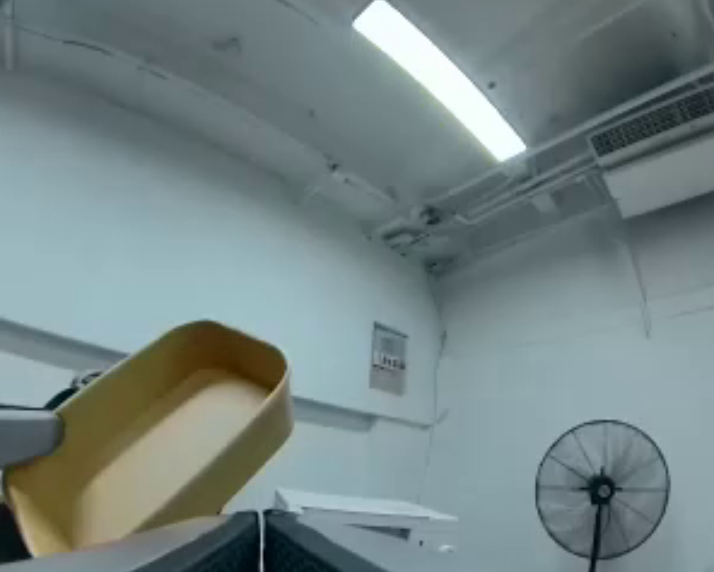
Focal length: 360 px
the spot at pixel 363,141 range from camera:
8.7 ft
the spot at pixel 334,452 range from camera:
8.4 ft
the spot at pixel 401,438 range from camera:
9.8 ft
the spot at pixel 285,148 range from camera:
8.0 ft
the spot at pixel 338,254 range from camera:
9.7 ft
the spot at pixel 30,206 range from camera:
4.7 ft
